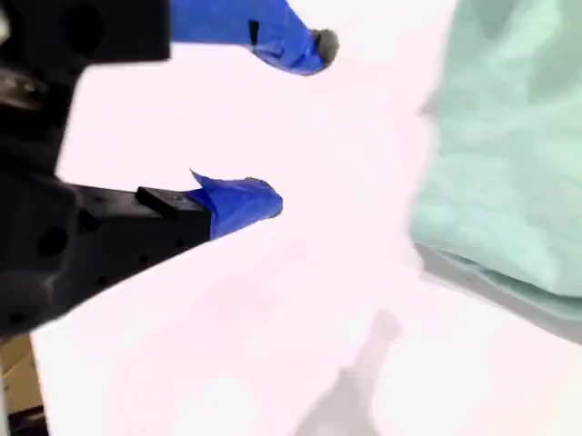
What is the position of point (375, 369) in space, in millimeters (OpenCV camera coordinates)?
(27, 75, 170)

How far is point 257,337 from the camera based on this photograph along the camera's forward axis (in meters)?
0.215

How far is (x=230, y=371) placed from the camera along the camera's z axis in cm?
21.5

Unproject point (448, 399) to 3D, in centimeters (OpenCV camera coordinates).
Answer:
(5.1, 7.8, 14.9)

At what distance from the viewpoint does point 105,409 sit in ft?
0.842

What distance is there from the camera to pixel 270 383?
0.197 metres

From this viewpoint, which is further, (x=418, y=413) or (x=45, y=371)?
(x=45, y=371)

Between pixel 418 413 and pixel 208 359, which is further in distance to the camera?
pixel 208 359

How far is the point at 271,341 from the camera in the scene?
20.8cm

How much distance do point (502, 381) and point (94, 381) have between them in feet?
0.860

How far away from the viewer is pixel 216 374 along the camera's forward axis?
219 mm

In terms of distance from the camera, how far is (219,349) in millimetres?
227

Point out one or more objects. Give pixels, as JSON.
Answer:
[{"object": "tshirt", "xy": [509, 154]}]

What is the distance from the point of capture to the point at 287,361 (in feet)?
0.646

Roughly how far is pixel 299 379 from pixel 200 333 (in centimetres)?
8.0

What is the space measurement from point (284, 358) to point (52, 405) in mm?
209

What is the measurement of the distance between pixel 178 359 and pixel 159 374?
17mm
